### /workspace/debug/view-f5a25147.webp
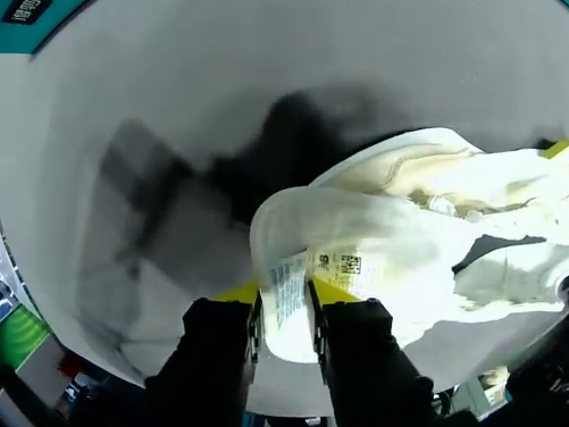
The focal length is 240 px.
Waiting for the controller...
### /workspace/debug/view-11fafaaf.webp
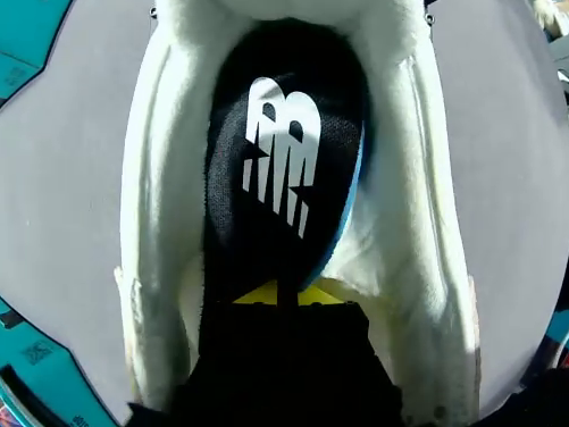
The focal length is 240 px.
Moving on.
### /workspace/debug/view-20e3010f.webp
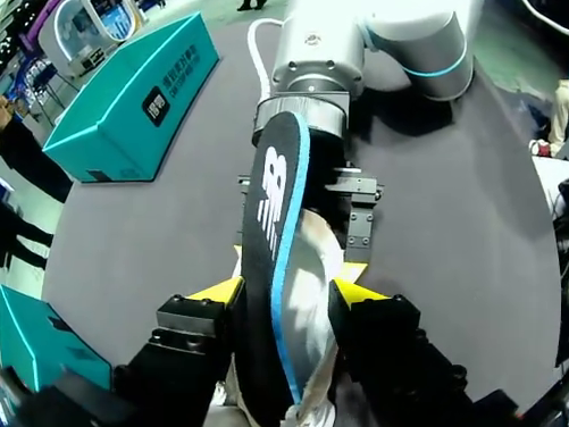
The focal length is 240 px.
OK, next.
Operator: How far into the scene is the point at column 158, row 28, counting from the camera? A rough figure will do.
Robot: 40cm.
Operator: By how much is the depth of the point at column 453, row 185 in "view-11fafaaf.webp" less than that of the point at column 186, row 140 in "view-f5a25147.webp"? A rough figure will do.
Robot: 3cm.
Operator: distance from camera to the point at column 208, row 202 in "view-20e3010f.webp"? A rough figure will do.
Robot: 32cm.
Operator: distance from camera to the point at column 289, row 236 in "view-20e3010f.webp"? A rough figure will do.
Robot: 10cm.
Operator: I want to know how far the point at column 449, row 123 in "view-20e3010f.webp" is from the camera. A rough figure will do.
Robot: 28cm.
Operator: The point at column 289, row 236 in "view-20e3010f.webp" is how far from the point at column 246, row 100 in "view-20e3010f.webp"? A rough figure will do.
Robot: 36cm.
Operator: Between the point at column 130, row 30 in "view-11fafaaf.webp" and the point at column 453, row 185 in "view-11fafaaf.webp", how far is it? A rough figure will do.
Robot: 27cm.
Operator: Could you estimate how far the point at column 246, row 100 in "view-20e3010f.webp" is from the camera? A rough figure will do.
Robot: 39cm.
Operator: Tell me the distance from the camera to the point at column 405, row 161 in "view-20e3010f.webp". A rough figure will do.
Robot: 27cm.
